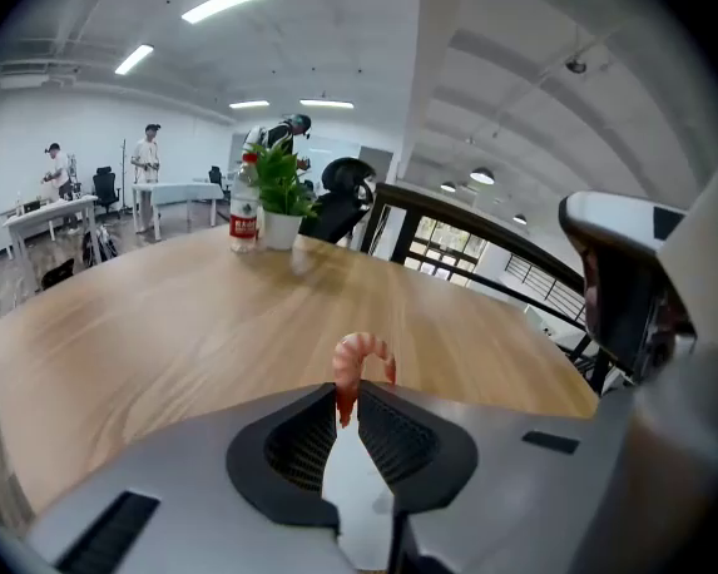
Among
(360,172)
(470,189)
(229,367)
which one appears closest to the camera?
(229,367)

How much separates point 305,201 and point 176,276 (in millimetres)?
370

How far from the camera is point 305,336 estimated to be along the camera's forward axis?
10.13 inches

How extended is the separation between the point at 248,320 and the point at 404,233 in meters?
0.67

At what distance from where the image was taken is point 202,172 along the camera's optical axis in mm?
4383

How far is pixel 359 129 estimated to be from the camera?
180.21 inches

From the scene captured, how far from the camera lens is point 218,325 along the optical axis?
0.22 metres

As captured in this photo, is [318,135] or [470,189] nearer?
[318,135]

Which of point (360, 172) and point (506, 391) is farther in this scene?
point (360, 172)

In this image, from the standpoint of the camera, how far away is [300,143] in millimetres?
4872

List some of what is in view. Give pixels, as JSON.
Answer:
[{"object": "pink shrimp", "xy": [355, 357]}]

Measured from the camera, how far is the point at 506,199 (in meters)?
5.96

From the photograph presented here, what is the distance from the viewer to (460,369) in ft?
0.93

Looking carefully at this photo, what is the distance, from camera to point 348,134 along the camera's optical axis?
4670mm

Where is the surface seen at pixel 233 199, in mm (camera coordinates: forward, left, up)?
(386, 303, 217)

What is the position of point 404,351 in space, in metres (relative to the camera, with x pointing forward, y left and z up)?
(0.289, -0.073, -0.102)

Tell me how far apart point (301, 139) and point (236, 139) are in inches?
91.86

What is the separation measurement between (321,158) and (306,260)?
5.99 meters
